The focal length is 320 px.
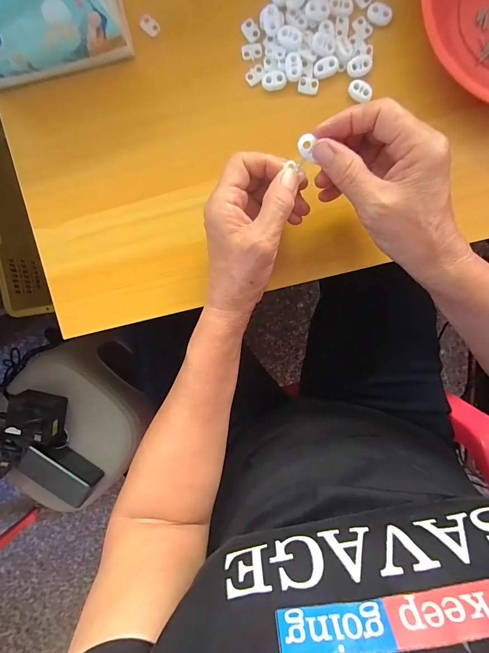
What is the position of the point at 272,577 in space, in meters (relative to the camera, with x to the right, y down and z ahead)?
(0.016, 0.142, 0.183)

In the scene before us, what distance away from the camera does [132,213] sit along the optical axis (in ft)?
1.029

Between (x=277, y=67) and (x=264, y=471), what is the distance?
0.386 m

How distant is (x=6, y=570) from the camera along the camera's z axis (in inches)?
35.82

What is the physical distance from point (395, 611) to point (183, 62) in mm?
435

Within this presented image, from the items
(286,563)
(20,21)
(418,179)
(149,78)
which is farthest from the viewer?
(149,78)

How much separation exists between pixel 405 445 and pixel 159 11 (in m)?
0.478

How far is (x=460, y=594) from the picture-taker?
6.30 inches

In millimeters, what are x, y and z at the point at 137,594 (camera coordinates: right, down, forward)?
(-74, 185, 224)

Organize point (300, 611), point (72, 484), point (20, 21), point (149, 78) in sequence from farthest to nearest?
1. point (72, 484)
2. point (149, 78)
3. point (20, 21)
4. point (300, 611)

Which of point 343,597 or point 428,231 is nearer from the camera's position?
point 343,597

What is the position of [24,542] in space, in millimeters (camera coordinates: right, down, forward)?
(-615, 603, 910)

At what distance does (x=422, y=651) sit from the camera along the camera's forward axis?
0.149 metres

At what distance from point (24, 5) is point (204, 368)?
30.8 centimetres

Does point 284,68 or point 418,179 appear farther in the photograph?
point 284,68

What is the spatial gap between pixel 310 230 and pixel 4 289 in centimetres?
61.1

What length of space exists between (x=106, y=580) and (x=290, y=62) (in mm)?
455

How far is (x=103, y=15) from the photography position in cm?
26.0

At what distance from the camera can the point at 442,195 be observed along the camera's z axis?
0.218 metres

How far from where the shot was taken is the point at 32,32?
10.16 inches

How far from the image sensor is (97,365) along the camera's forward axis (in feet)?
2.092

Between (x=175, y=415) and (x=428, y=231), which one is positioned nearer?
(x=428, y=231)

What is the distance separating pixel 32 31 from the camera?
257mm
